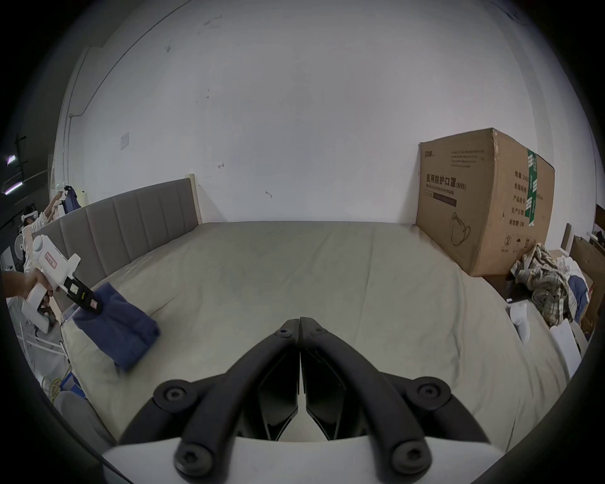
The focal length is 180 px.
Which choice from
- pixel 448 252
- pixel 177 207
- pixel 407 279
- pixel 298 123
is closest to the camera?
pixel 407 279

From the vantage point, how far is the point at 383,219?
1.012 meters

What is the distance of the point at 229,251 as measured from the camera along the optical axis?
0.714 m

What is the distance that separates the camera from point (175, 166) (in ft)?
3.689

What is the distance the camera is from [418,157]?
0.824 m

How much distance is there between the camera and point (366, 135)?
84.6cm

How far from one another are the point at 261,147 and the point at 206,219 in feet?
2.248

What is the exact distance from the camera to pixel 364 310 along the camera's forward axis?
37.7cm

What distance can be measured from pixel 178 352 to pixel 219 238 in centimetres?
68.5

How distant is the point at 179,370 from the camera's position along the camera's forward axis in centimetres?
22.6

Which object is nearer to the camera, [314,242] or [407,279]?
[407,279]

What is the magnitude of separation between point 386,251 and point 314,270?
1.005 ft

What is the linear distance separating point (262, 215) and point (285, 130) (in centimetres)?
56.2

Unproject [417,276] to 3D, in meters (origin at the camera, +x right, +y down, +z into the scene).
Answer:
(0.357, 0.105, 0.475)

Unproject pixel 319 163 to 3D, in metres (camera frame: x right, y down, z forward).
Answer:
(0.094, -0.454, 0.961)

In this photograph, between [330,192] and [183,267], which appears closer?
[183,267]

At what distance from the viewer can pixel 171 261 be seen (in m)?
0.647

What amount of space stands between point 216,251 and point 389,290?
2.210 feet

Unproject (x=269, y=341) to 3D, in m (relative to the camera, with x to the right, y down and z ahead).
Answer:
(-0.016, 0.048, 0.077)

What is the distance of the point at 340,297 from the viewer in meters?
0.426

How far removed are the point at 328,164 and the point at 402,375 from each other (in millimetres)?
996

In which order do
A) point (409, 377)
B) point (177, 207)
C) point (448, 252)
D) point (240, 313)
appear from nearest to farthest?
point (409, 377), point (240, 313), point (448, 252), point (177, 207)

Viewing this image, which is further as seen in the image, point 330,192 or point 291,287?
point 330,192
